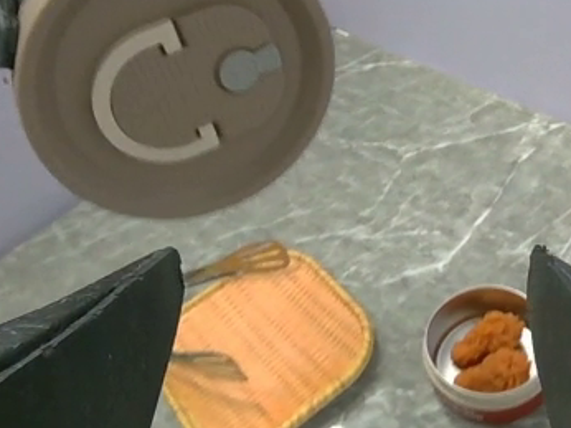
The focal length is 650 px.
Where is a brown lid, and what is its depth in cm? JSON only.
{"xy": [175, 58], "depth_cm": 22.6}
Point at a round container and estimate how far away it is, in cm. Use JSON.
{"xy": [499, 408], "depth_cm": 52.9}
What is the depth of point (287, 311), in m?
0.677
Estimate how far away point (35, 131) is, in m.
0.214
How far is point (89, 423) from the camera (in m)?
0.102
